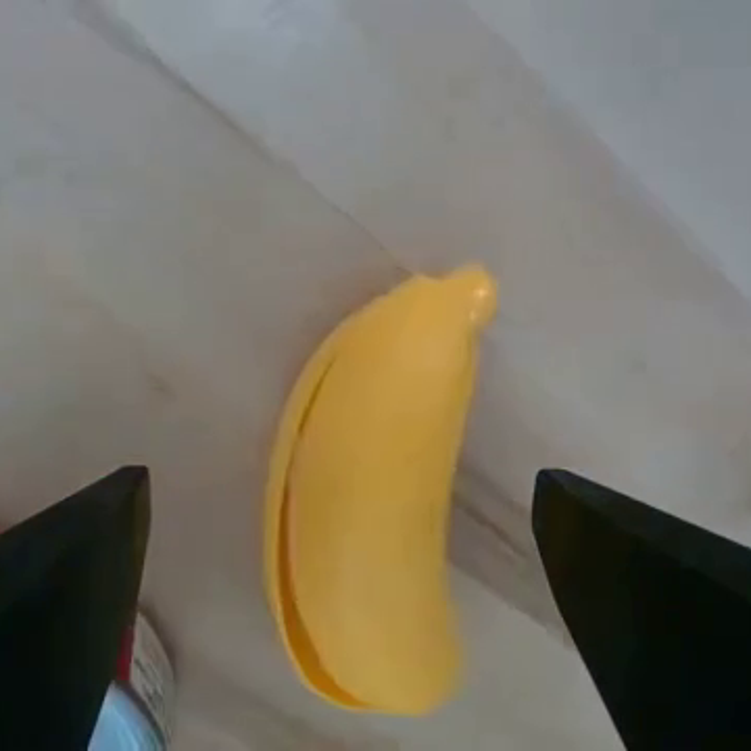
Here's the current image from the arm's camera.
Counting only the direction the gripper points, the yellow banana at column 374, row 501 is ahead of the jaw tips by 1.2 centimeters.
